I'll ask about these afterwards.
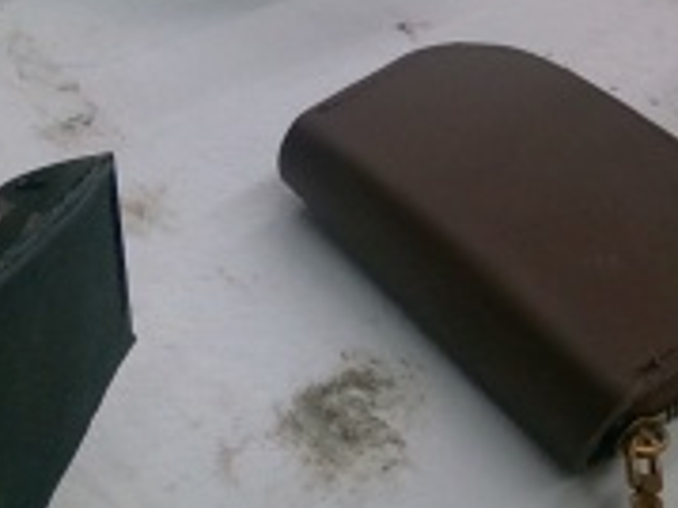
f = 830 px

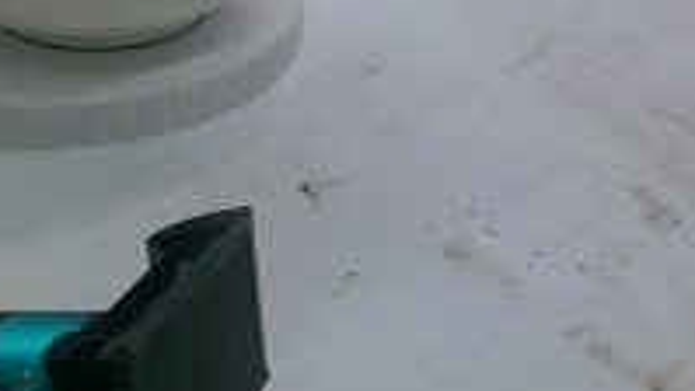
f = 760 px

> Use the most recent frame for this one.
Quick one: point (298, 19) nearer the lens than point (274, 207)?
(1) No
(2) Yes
1
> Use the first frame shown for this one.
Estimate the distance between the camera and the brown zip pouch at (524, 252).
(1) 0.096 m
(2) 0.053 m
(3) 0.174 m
3
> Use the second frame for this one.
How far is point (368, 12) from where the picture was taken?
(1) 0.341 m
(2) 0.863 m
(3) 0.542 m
1
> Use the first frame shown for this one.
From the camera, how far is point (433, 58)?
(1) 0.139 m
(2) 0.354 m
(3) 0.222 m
3
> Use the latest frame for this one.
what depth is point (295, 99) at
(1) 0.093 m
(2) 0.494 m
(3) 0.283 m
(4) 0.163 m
3
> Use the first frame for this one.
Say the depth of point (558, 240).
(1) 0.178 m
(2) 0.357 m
1
